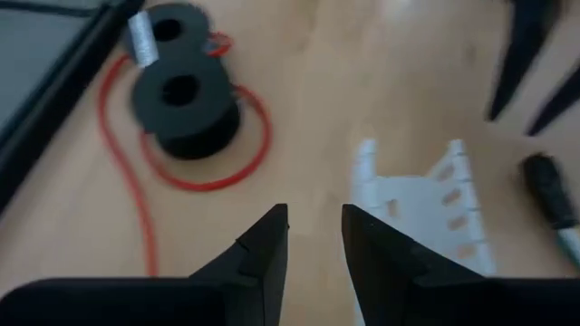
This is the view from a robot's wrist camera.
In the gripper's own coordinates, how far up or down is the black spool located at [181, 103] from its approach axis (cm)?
3.0 cm up
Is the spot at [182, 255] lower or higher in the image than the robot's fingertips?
lower
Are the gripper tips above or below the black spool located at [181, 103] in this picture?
below
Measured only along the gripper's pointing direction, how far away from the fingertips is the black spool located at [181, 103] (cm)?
around 8.5 cm
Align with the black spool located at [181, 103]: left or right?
left
